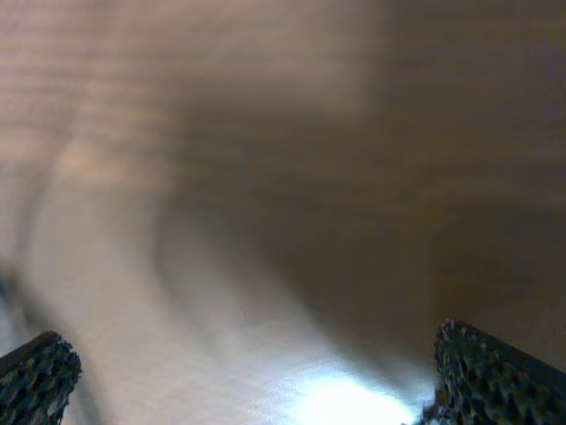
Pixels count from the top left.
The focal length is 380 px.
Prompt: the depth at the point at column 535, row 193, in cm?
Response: Approximately 9.9 cm.

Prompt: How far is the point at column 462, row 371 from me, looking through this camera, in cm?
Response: About 7.9 cm.

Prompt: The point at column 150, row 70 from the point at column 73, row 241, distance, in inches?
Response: Close to 2.8 in.

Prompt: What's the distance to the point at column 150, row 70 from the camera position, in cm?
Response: The camera is 12.8 cm from the point at column 150, row 70.

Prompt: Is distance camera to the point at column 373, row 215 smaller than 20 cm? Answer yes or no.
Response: yes

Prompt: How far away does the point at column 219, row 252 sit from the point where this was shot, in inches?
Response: I'd estimate 4.8 in.

